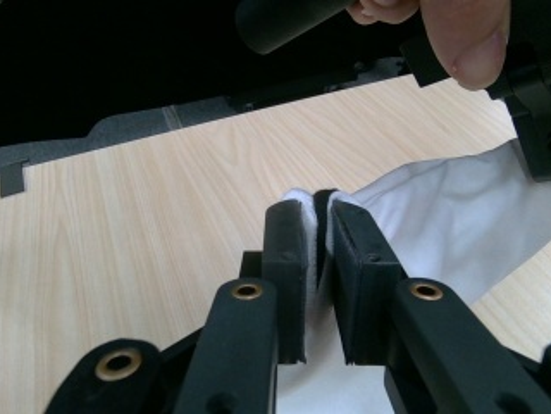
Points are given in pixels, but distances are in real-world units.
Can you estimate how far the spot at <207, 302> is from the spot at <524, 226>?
211 mm
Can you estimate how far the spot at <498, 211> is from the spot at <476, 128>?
330 mm
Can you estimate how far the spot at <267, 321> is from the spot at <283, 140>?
363 mm
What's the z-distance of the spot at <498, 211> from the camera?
153 mm
